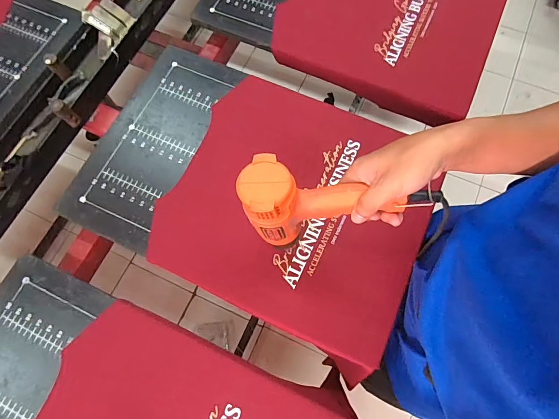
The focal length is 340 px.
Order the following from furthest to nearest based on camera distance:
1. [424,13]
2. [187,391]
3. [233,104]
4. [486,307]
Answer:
[424,13] > [233,104] > [187,391] > [486,307]

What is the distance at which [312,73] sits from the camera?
72.3 centimetres

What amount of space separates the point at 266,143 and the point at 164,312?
3.251 ft

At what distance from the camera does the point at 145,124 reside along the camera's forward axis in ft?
2.14

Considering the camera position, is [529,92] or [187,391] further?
[529,92]

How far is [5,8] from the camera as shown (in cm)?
77.1

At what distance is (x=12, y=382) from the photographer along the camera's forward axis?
20.51 inches

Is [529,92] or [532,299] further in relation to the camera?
[529,92]

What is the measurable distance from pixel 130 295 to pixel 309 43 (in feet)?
3.69

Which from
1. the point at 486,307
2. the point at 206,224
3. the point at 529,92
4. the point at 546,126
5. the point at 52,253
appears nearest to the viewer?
the point at 486,307

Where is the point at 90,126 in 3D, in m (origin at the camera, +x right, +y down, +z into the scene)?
(-0.373, -0.163, 0.678)

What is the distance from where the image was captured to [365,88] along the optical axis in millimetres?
697

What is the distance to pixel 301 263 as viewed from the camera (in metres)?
0.57

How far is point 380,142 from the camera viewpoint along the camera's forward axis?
2.083ft

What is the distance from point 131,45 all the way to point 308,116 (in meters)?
0.38

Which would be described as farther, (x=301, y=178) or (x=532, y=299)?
(x=301, y=178)

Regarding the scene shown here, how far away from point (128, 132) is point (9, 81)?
294mm

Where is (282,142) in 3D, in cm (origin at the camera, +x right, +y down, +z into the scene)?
(0.5, -12.6, 64.3)

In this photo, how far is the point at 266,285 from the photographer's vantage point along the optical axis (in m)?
0.55

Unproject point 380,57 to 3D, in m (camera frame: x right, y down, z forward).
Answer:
(0.206, -0.310, 0.704)

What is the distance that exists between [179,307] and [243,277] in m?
0.93

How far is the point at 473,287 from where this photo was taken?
34.4 centimetres

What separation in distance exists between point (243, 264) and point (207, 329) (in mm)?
880
